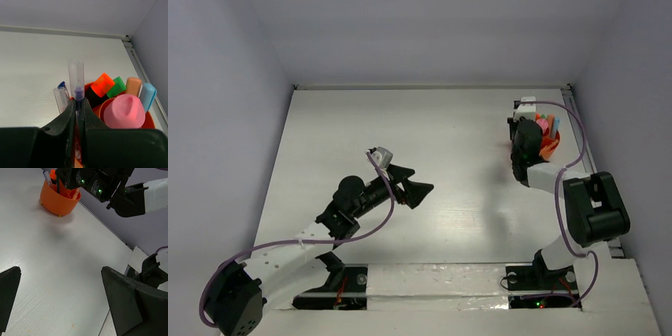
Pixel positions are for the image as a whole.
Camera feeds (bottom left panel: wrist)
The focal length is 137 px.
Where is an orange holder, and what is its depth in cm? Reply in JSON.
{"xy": [58, 203], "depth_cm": 49.6}
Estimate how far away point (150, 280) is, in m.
0.416
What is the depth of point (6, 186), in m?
0.519
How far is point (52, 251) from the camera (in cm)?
43.5
